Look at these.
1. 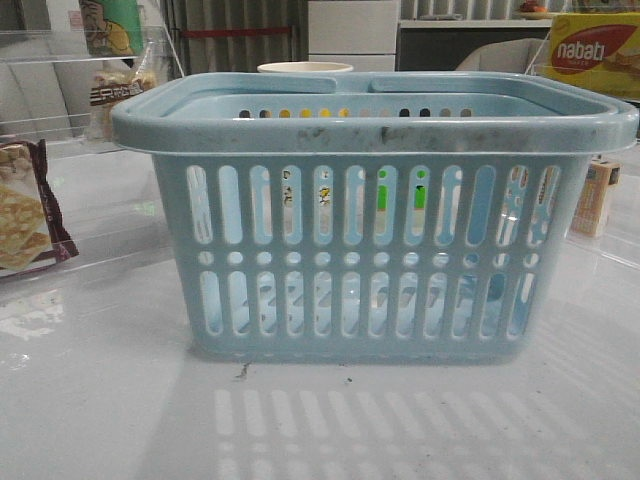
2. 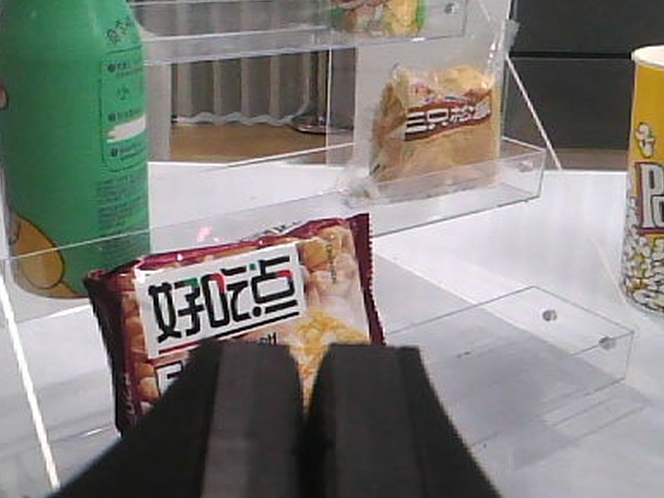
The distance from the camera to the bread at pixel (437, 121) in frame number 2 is 18.9 inches.
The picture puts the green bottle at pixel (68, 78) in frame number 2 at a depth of 13.6 inches.
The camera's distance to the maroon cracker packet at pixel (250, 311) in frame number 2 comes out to 14.8 inches.
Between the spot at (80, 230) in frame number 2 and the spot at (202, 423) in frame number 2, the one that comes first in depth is the spot at (202, 423) in frame number 2.
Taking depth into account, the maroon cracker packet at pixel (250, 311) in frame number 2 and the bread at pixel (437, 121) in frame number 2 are 6.8 inches apart.
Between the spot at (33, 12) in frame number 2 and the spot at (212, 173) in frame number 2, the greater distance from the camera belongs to the spot at (212, 173) in frame number 2.
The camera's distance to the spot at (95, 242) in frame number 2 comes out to 14.5 inches.
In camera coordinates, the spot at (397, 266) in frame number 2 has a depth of 27.2 inches.
